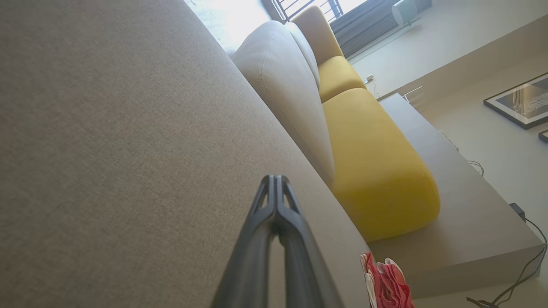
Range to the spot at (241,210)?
21.7 cm
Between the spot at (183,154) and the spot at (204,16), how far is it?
125.0 cm
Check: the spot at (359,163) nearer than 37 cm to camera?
no
